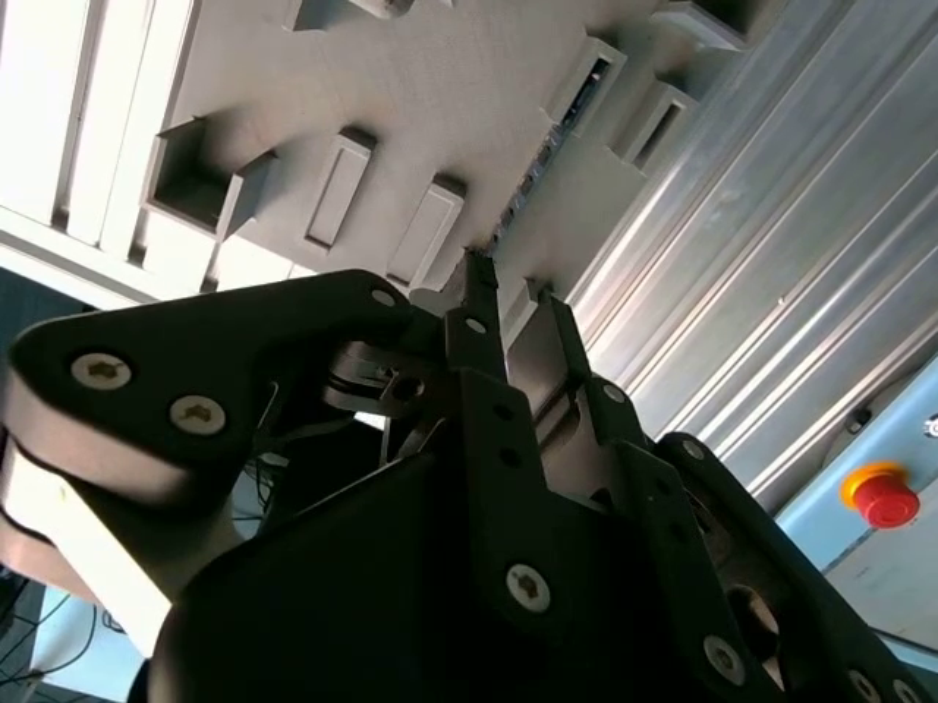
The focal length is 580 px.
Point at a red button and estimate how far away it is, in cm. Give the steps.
Position in the image: (887, 504)
Endpoints: (866, 520), (904, 485)
Apparent size = sqrt((904 - 866)^2 + (520 - 485)^2) = 52 px
Physical size ≈ 2.7 cm
Distance from the camera = focal length * physical size / apparent size = 580 * 2.7 / 52 = 30.1 cm
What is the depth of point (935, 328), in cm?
31.6
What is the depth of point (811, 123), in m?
0.26
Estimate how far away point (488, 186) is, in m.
0.28
